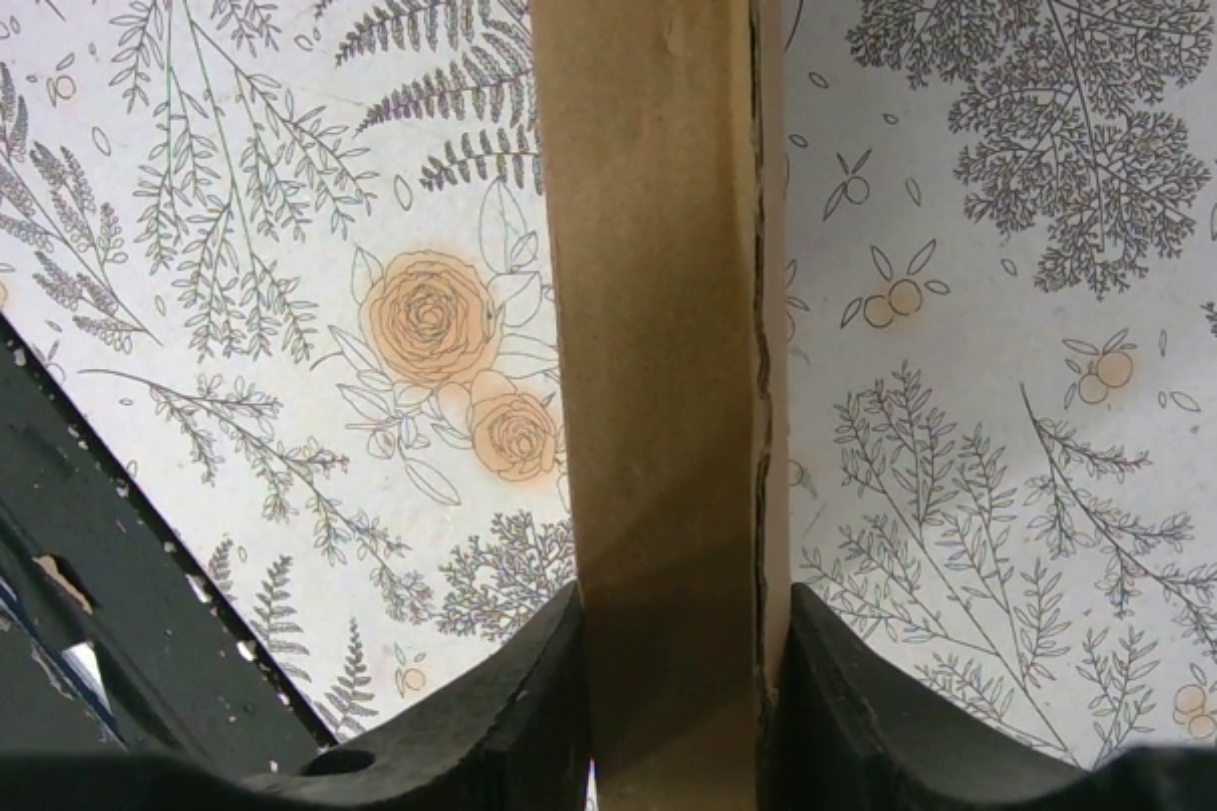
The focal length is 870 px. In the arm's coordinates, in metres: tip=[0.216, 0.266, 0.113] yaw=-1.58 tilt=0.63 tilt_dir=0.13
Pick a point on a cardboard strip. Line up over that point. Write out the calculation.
Cardboard strip: at (657, 79)
Spot straight below the gripper: (688, 598)
Error right in the picture ≈ -0.001 m
Error up in the picture ≈ 0.077 m
Picture right, in the arm's axes = (cos(yaw), sin(yaw)) = (cos(-1.58), sin(-1.58)) = (-0.009, -1.000)
Picture up, in the arm's axes = (-sin(yaw), cos(yaw)) = (1.000, -0.009)
Move = error right · picture right + error up · picture up = -0.001 · (-0.009, -1.000) + 0.077 · (1.000, -0.009) = (0.077, 0.000) m
New position = tip + move = (0.216, 0.266) + (0.077, 0.000) = (0.293, 0.266) m
Distance to move = √(0.077² + 0.000²) = 0.077 m
Lined up to begin with (within 0.02 m)? 0.077 ≥ 0.02, so no
